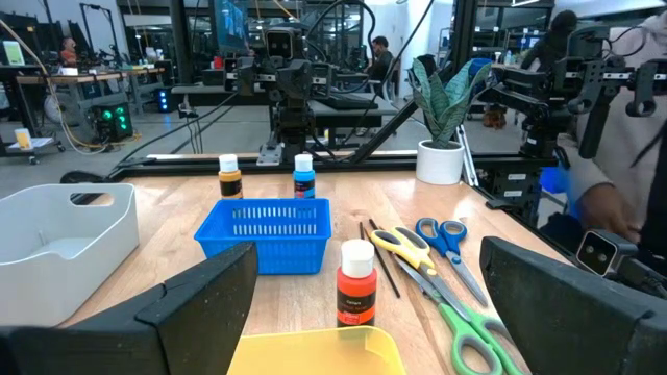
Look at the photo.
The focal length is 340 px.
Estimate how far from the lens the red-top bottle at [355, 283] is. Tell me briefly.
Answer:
Around 10.6 inches.
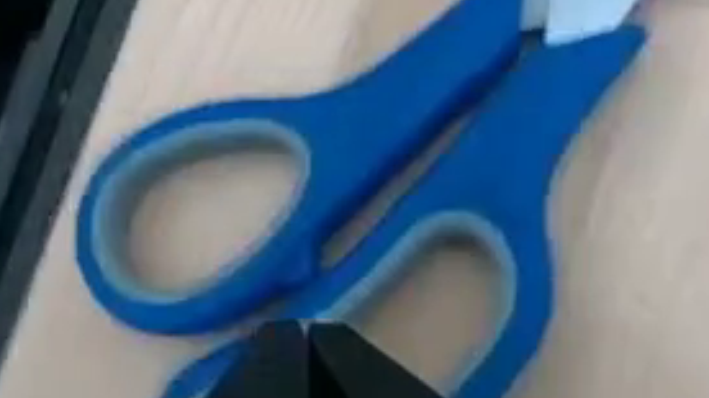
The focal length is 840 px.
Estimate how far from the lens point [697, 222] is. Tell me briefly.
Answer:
Around 5.1 inches.
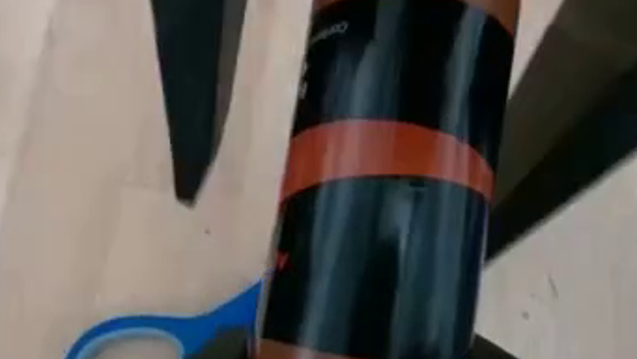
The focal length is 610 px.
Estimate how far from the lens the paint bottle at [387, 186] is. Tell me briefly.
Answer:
Around 3.0 inches.
